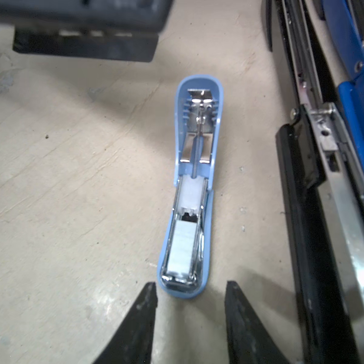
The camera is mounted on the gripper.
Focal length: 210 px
The small light-blue plastic stapler @ (191, 188): how far in front of the fingers, along the direction the hand points? Tell me briefly.
Close to 42 mm.
Looking at the image, how far left or right of the fingertips is the small light-blue plastic stapler @ (191, 188)? Tell me briefly.
Around 2 mm to the right.
up/down in my cam frame to face the small light-blue plastic stapler @ (191, 188)
Answer in a sentence.
It has to go up to point at the small light-blue plastic stapler @ (191, 188).
